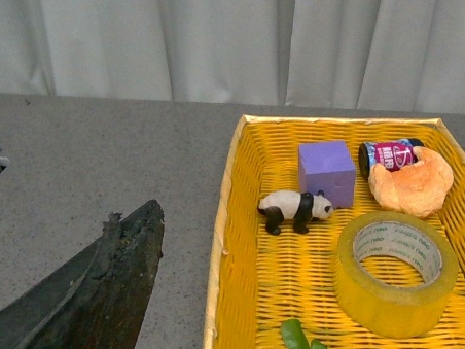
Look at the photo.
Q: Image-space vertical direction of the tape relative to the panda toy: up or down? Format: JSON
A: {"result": "down"}
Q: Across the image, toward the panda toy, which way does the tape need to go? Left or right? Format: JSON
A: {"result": "left"}
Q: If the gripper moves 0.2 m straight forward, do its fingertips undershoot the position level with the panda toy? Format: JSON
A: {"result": true}
